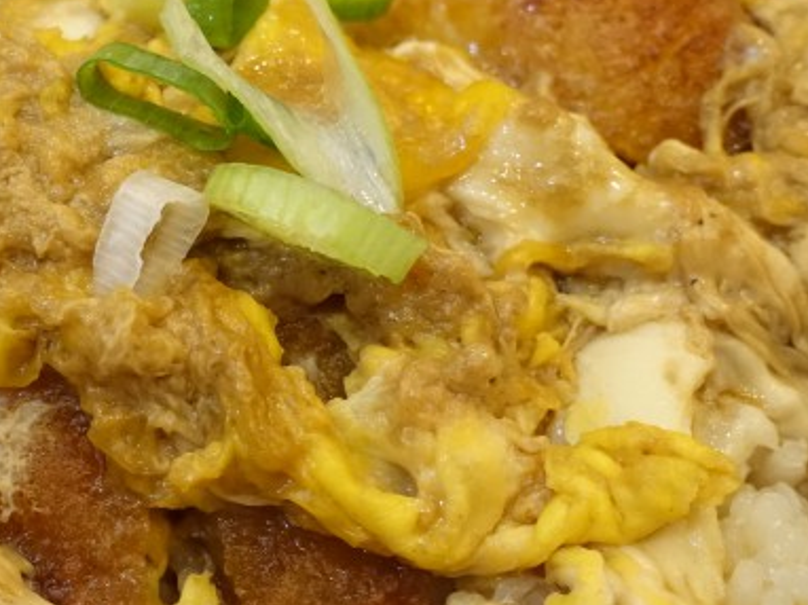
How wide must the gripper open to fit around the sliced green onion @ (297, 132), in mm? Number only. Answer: 9
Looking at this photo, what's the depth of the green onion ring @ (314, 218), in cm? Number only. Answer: 14.8
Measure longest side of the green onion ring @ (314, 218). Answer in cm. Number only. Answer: 1.6
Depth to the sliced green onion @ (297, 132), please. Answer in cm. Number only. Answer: 15.5
